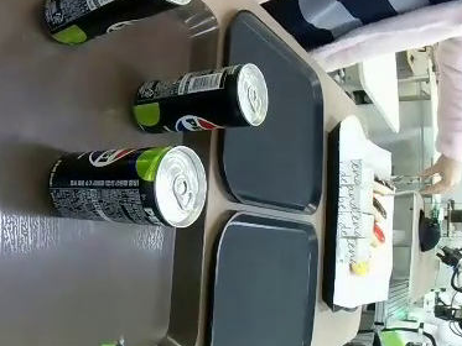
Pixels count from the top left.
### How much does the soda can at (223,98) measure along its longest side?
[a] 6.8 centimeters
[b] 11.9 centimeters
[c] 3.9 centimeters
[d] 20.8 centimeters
b

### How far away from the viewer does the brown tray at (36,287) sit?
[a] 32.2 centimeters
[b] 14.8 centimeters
a

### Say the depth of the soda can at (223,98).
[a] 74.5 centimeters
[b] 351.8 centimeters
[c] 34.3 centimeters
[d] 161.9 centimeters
c

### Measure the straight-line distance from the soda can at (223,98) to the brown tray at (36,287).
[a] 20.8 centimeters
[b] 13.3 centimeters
a

